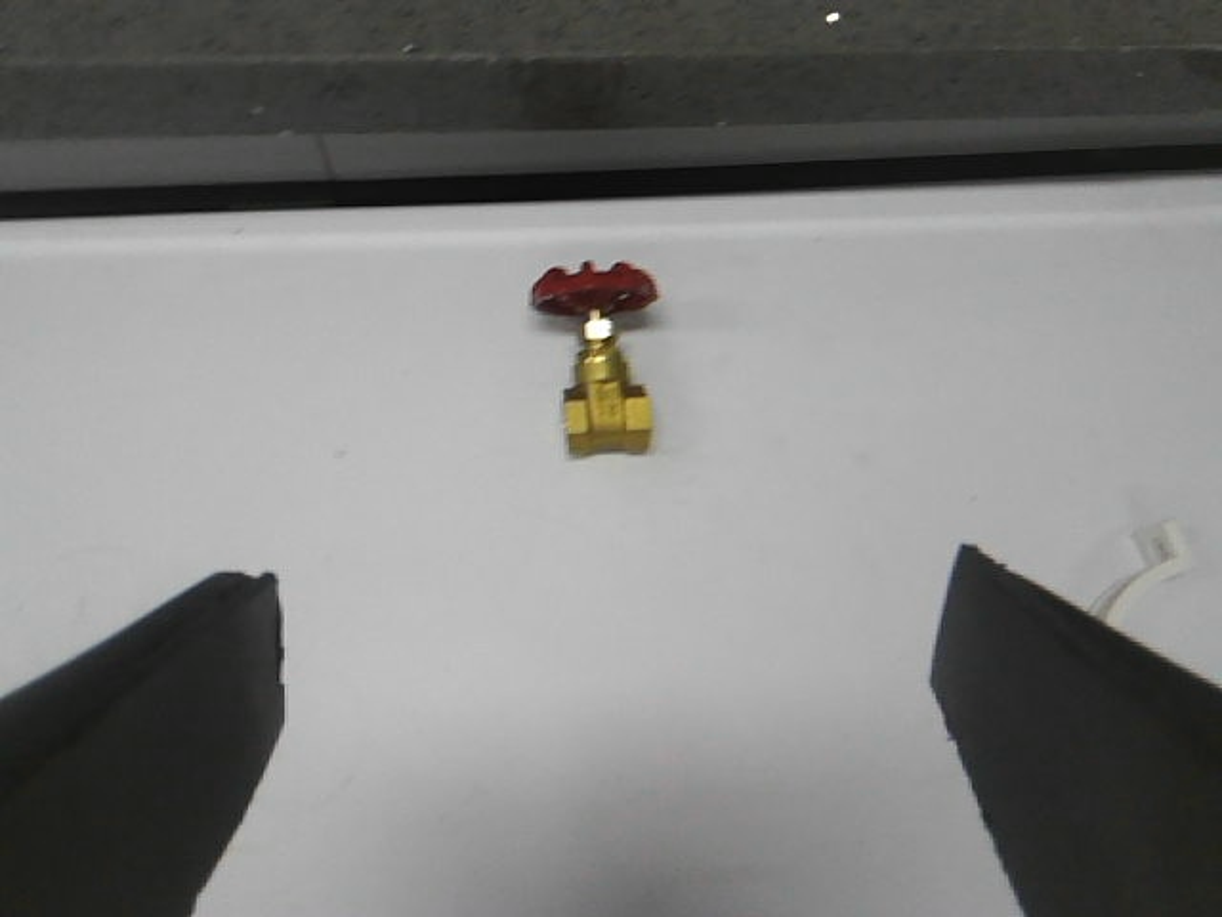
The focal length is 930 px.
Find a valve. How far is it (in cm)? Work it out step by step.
Location: (608, 411)
Endpoints: (594, 266), (594, 453)
Size in pixels = 453 - 266 = 187 px
True size ~ 7.4 cm
Distance = focal length * true size / size in pixels = 930 * 7.4 / 187 = 36.8 cm
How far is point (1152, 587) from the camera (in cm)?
37.0
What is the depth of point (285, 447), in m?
0.372
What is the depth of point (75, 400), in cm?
37.3
